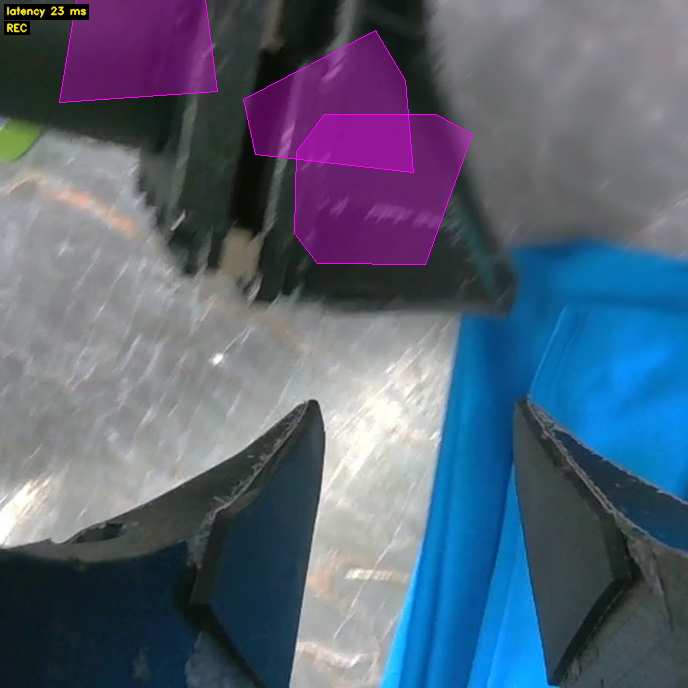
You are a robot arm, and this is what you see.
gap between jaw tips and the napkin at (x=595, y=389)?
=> 9.4 cm
